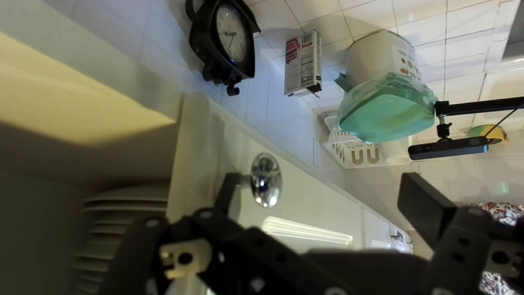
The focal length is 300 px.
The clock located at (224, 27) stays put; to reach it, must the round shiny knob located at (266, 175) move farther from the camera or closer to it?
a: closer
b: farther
b
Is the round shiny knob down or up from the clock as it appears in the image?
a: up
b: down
b
